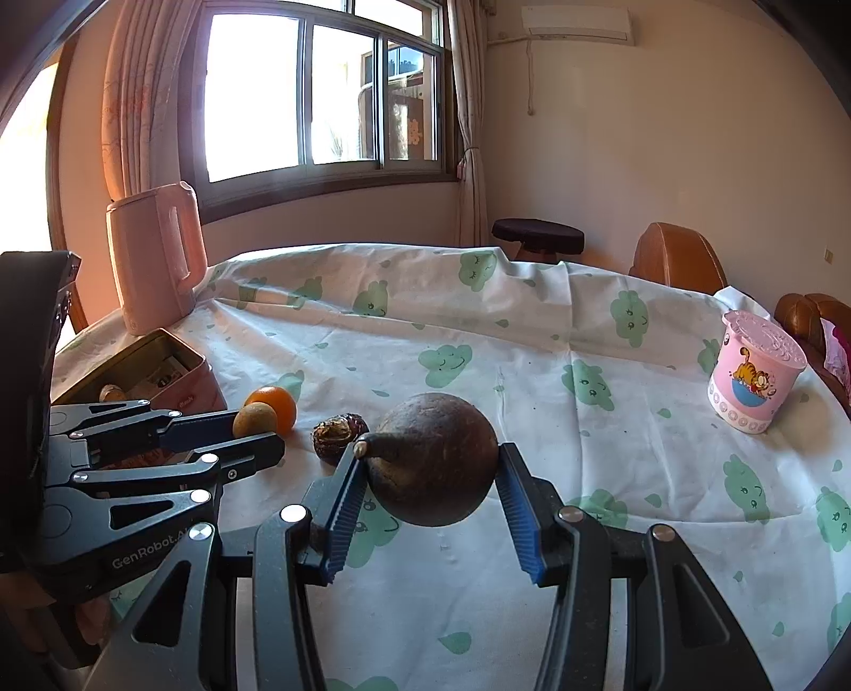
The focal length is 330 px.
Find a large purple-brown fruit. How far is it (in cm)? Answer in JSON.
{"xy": [432, 454], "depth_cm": 9.5}
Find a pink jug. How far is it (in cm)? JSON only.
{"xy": [158, 253], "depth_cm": 32.7}
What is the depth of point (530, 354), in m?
0.291
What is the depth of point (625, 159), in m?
1.554
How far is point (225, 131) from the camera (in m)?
0.857
